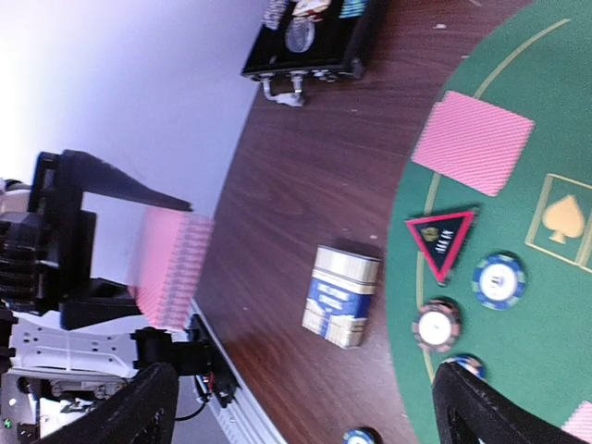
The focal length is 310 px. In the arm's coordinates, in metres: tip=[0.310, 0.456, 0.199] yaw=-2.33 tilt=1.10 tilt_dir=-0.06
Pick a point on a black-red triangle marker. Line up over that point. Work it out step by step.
Black-red triangle marker: pixel (438, 235)
Where the gripper would land: (491, 338)
Gap right in the picture ≈ -0.029 m
Gap up in the picture ≈ 0.086 m
Picture right, in the arm's axes = (cos(yaw), sin(yaw)) = (cos(-2.33), sin(-2.33)) = (-0.688, -0.725)
Picture up, in the arm's axes = (-sin(yaw), cos(yaw)) = (0.725, -0.688)
Move = gap right × picture right + gap up × picture up = -0.029 × (-0.688, -0.725) + 0.086 × (0.725, -0.688) = (0.082, -0.038) m
New position = tip + move = (0.310, 0.456) + (0.082, -0.038) = (0.392, 0.418) m
Distance to move = √(0.082² + (-0.038)²) = 0.090 m
Already lined up (within 0.02 m)? 0.090 ≥ 0.02, so no
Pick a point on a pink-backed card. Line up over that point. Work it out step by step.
Pink-backed card: pixel (474, 141)
Where the gripper would land: (491, 338)
Gap right in the picture ≈ 0.017 m, ignoring height (the point only appears left of the landing spot because of the viewpoint)
Gap up in the picture ≈ 0.157 m
Picture right, in the arm's axes = (cos(yaw), sin(yaw)) = (cos(-2.33), sin(-2.33)) = (-0.688, -0.725)
Picture up, in the arm's axes = (-sin(yaw), cos(yaw)) = (0.725, -0.688)
Move = gap right × picture right + gap up × picture up = 0.017 × (-0.688, -0.725) + 0.157 × (0.725, -0.688) = (0.102, -0.120) m
New position = tip + move = (0.310, 0.456) + (0.102, -0.120) = (0.412, 0.336) m
Distance to move = √(0.102² + (-0.120)²) = 0.157 m
Already lined up (within 0.02 m)? 0.157 ≥ 0.02, so no
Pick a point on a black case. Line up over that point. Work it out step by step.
Black case: pixel (338, 55)
Where the gripper would land: (491, 338)
Gap right in the picture ≈ -0.089 m
Gap up in the picture ≈ 0.319 m
Picture right, in the arm's axes = (cos(yaw), sin(yaw)) = (cos(-2.33), sin(-2.33)) = (-0.688, -0.725)
Picture up, in the arm's axes = (-sin(yaw), cos(yaw)) = (0.725, -0.688)
Move = gap right × picture right + gap up × picture up = -0.089 × (-0.688, -0.725) + 0.319 × (0.725, -0.688) = (0.293, -0.155) m
New position = tip + move = (0.310, 0.456) + (0.293, -0.155) = (0.603, 0.301) m
Distance to move = √(0.293² + (-0.155)²) = 0.331 m
Already lined up (within 0.02 m)? 0.331 ≥ 0.02, so no
